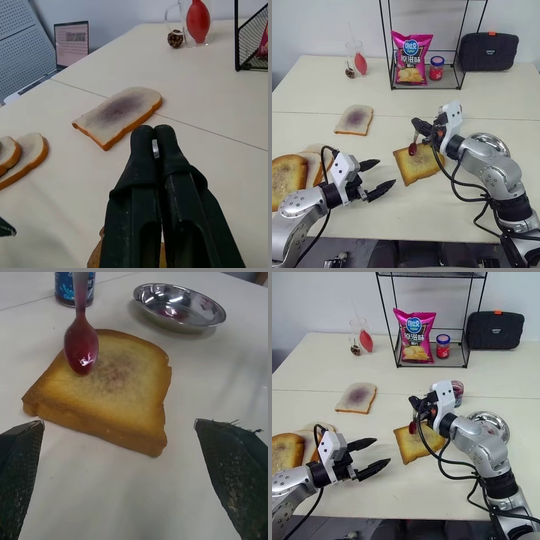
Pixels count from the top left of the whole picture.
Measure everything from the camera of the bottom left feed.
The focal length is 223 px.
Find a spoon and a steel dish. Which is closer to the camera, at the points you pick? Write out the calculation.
Spoon: at (81, 345), depth ≈ 17.2 cm
Steel dish: at (179, 308), depth ≈ 36.3 cm
Depths: 17.2 < 36.3
Closer to the camera: spoon
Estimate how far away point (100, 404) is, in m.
0.17
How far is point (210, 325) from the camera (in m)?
0.29
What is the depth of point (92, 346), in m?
0.18
